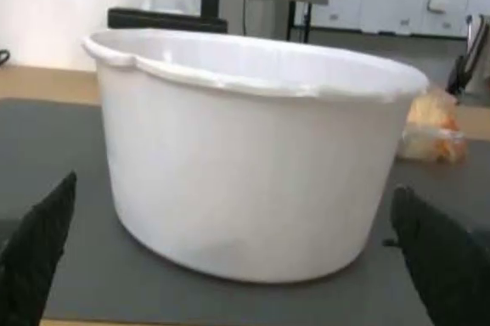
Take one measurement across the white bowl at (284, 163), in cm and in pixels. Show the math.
Real span ~ 17.0 cm
Edge pixels: (106, 142), (386, 176)
Span in pixels = sqrt((386 - 106)**2 + (176 - 142)**2) = 282 px
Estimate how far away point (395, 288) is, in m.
0.256
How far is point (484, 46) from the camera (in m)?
2.020
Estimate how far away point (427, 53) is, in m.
2.961
